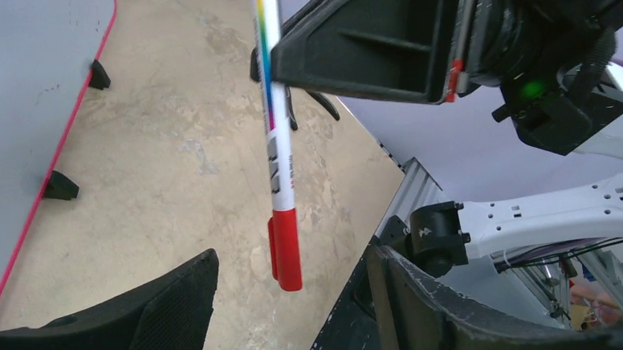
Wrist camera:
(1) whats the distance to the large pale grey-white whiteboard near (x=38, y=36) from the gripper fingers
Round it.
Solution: 31 centimeters
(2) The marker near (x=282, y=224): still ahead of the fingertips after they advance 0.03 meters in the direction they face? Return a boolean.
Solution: false
